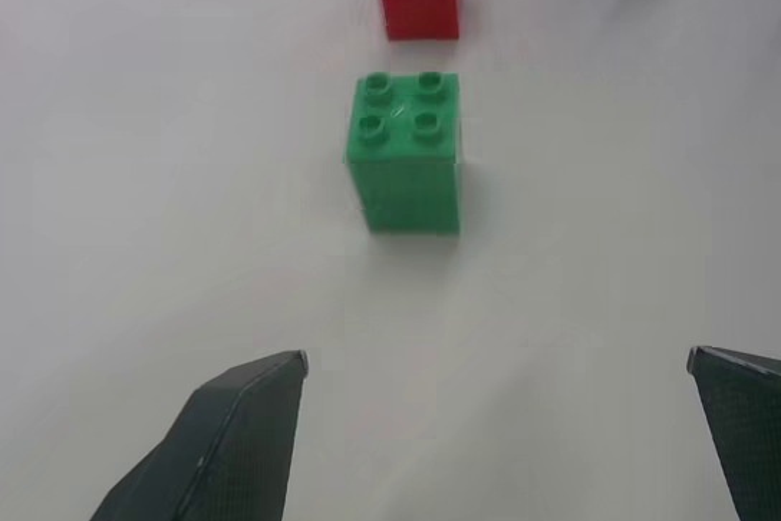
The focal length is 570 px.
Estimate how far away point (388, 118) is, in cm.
16.7
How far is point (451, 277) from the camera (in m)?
0.177
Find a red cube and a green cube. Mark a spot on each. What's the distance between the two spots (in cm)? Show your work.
Red cube: pixel (422, 7), depth ≈ 22.3 cm
Green cube: pixel (402, 137), depth ≈ 16.3 cm
Offset in the image plane ≈ 7.2 cm
Depth offset = 22.3 - 16.3 = 6.0 cm
Total distance = √(offset in the image plane² + depth offset²) = √(7.2² + 6.0²) = 9.4 cm
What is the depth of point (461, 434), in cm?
14.8
